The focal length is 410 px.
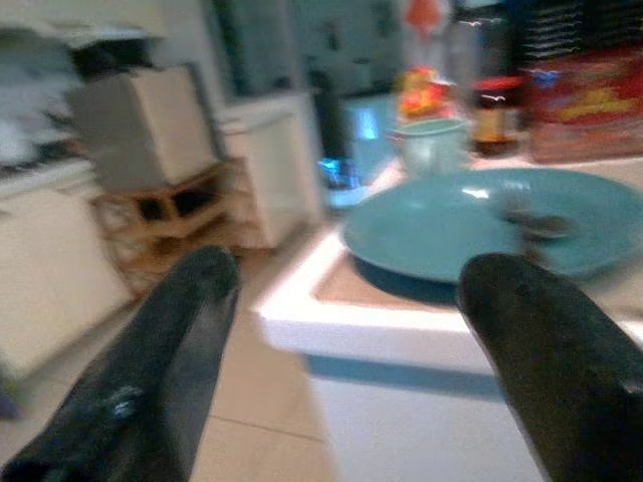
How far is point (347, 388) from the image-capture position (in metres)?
0.340

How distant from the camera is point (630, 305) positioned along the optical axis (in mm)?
245

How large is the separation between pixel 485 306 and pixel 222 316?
58 millimetres

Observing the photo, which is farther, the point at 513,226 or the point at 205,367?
the point at 513,226

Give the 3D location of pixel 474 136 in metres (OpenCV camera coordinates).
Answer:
(0.227, -0.147, 0.598)

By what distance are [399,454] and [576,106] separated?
443mm

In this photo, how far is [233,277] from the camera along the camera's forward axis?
0.097 metres

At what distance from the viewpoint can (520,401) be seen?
78 millimetres

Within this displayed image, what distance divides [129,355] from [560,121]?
0.569 m

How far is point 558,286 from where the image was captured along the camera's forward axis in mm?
77

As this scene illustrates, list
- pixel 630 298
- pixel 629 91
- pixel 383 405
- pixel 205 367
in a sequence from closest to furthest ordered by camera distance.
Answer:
pixel 205 367, pixel 630 298, pixel 383 405, pixel 629 91

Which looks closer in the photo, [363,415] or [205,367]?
[205,367]

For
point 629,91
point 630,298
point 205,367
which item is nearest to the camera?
point 205,367

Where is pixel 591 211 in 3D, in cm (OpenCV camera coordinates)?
(21.9, -1.9, 32.7)

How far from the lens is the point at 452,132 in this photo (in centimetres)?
47.7

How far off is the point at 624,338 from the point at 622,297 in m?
0.236

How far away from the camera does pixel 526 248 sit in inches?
12.23

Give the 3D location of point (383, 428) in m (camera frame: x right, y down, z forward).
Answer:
(0.053, 0.165, 0.345)

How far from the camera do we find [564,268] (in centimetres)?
27.7

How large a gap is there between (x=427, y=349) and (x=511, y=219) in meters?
0.172

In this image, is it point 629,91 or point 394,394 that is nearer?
point 394,394

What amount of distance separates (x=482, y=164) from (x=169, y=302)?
1.954ft

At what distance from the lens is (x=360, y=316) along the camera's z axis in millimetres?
287
